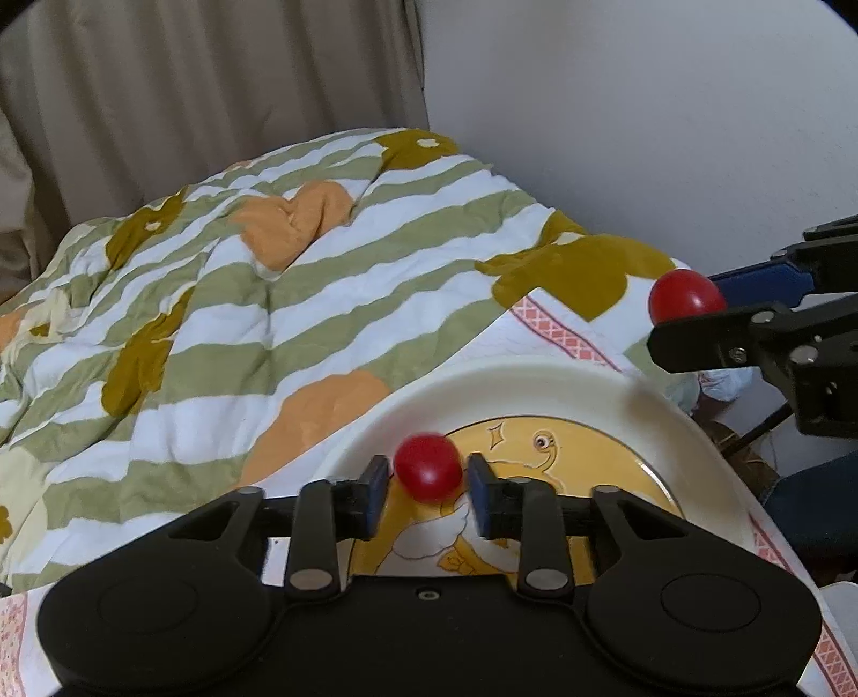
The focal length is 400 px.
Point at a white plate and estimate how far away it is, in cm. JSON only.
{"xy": [535, 386], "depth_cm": 19.0}
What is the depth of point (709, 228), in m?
0.512
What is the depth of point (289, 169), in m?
0.788
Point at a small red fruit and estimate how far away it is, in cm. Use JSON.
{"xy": [428, 467], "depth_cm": 15.3}
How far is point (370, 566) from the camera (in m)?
0.159
